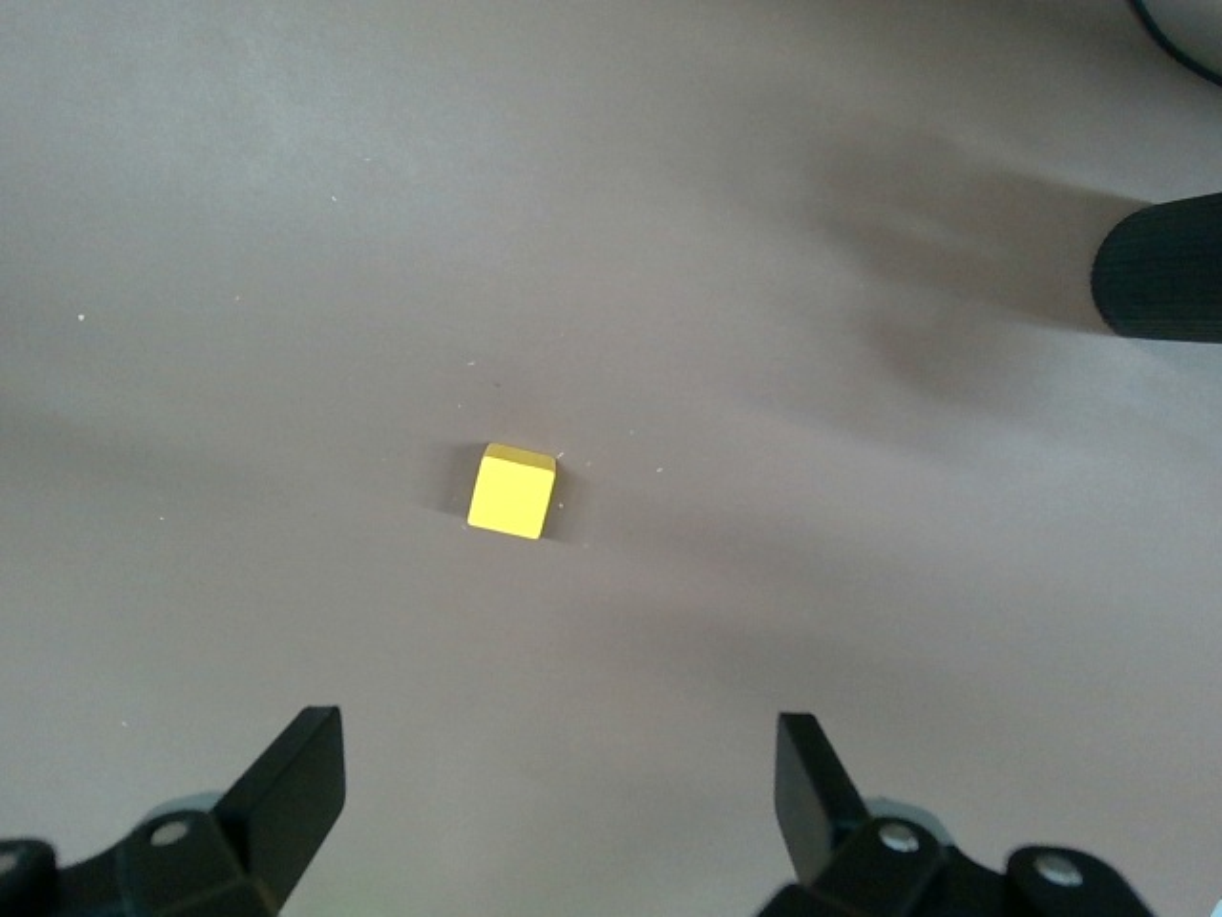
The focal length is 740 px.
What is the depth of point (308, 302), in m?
0.505
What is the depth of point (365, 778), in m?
0.583
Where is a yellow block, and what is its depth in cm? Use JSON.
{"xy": [516, 478], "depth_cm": 49.1}
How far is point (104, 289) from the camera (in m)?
0.496
